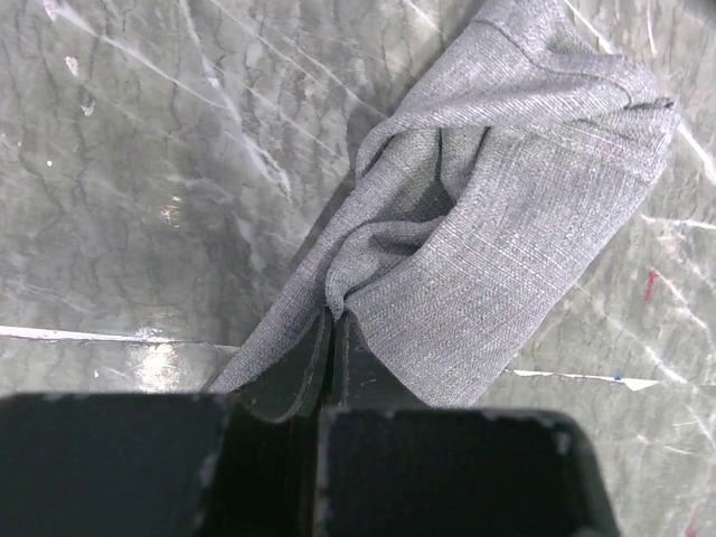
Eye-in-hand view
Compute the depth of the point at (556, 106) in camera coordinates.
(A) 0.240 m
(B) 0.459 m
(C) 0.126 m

C

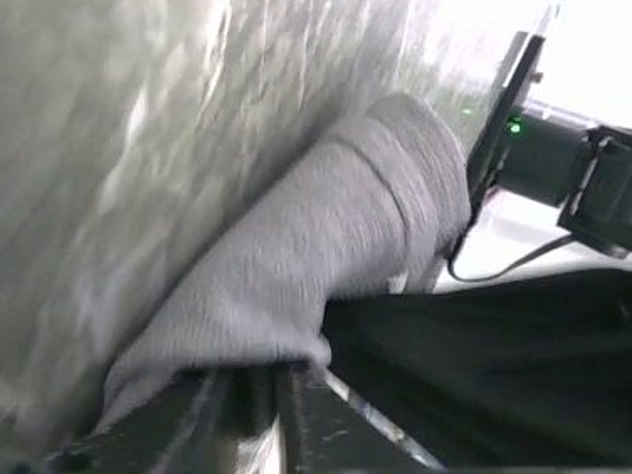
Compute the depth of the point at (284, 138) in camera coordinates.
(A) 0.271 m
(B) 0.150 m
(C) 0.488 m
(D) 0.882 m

B

